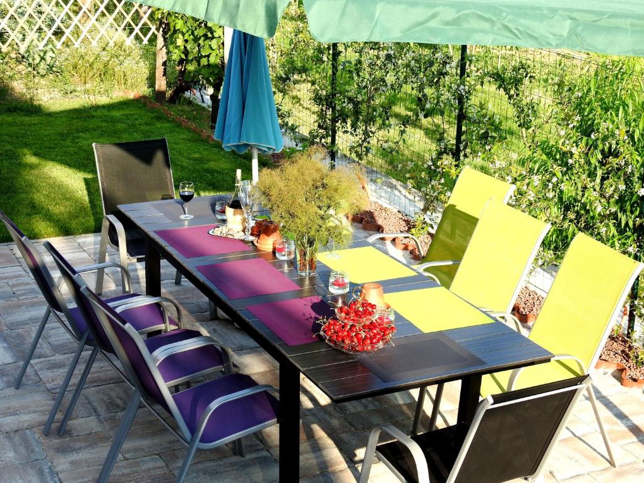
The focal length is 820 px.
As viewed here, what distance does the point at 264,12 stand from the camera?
9.00 feet

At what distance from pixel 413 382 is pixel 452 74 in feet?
13.5

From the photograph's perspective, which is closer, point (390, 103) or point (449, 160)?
point (449, 160)

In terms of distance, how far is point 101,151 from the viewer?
5.35 m

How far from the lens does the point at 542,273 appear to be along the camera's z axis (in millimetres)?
5805

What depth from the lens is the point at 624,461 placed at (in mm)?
3687

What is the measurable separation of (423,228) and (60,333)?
2.77 meters

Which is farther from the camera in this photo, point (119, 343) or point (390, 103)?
point (390, 103)

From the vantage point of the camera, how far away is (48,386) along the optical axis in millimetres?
4109

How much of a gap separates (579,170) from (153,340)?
273 centimetres

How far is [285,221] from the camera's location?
141 inches

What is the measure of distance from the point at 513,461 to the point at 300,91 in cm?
639

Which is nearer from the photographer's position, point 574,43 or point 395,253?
point 574,43

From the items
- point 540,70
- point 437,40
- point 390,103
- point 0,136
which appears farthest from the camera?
point 0,136

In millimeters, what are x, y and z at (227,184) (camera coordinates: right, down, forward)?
(-888, -534, 7711)

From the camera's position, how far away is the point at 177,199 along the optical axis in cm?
498

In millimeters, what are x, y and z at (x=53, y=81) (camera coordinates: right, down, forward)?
(-3529, -2111, 10797)

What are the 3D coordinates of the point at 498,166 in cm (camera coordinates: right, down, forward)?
(120, -51, 557)

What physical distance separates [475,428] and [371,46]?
510cm

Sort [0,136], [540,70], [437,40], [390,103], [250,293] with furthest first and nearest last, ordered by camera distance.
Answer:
[0,136] > [390,103] > [540,70] > [250,293] > [437,40]

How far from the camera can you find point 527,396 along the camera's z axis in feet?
8.43

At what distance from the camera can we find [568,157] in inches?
200

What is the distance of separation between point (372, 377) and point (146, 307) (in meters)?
1.65
